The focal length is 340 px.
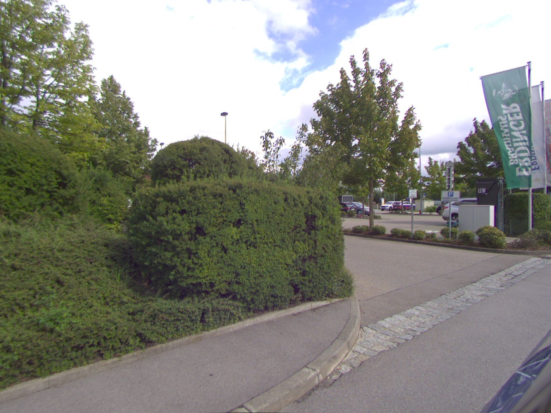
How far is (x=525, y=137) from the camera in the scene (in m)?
13.6

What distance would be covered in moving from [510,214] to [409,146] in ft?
15.3

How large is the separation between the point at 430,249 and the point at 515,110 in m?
7.01

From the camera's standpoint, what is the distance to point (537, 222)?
47.5ft

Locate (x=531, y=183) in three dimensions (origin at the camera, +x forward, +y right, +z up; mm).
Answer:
(13646, 9657, 832)

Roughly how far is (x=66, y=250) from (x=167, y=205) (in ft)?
3.79

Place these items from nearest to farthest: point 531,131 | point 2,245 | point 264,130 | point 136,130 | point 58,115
point 2,245, point 264,130, point 58,115, point 531,131, point 136,130

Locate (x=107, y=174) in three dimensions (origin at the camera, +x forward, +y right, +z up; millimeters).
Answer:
(7965, -4043, 736)

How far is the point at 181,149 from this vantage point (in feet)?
16.1

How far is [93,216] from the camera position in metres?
4.72

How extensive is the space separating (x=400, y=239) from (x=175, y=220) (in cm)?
1192

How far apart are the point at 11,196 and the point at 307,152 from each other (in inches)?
168

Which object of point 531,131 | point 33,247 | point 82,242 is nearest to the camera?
point 33,247

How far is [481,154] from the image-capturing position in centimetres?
2208

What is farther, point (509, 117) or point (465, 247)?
point (509, 117)

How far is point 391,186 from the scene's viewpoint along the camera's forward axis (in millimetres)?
44100

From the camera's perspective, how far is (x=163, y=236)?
3228 millimetres

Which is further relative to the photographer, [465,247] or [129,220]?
[465,247]

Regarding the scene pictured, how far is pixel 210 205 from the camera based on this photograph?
11.4 ft

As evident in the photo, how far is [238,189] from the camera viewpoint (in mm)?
3724

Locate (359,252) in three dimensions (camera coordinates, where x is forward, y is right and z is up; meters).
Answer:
(10.13, 2.41, -1.29)

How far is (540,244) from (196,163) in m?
12.1

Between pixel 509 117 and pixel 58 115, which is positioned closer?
pixel 58 115
